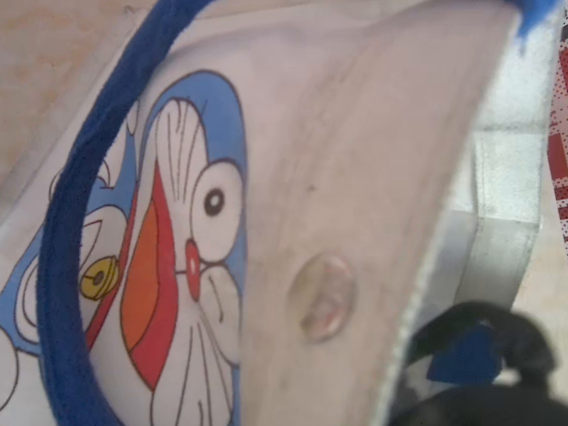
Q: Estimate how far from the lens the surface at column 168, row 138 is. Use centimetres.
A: Maybe 14.2 cm.
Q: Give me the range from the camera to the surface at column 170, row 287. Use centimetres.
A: It's roughly 13.1 cm from the lens.
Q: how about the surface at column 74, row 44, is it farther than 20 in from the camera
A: no
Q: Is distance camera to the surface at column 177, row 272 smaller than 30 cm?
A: yes
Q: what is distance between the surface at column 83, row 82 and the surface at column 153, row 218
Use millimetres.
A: approx 199 mm
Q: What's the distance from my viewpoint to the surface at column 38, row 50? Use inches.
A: The surface at column 38, row 50 sits about 11.6 in away.
